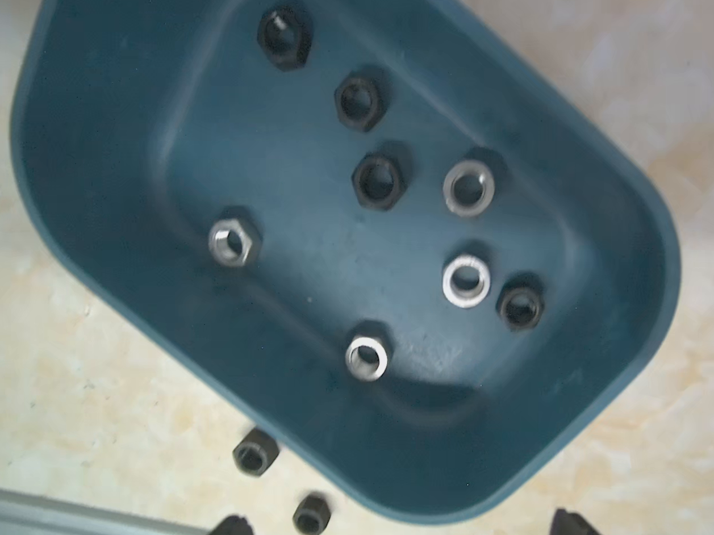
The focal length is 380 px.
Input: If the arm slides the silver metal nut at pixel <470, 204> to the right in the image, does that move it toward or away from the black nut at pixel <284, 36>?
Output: away from
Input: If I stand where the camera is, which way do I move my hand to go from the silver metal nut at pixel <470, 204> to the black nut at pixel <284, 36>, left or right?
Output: left
